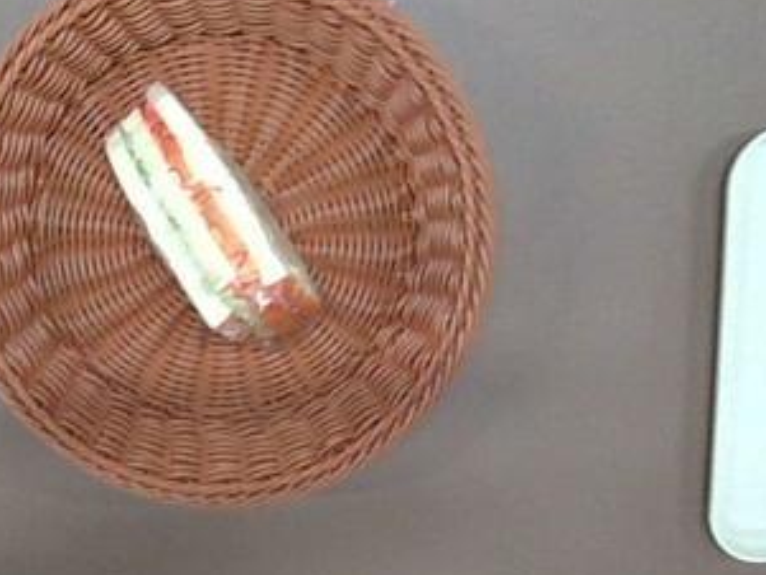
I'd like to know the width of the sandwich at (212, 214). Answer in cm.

5.4cm

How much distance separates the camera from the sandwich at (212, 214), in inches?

18.6in

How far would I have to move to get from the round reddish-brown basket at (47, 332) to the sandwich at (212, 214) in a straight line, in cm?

14.9cm

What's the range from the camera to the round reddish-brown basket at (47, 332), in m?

0.572m

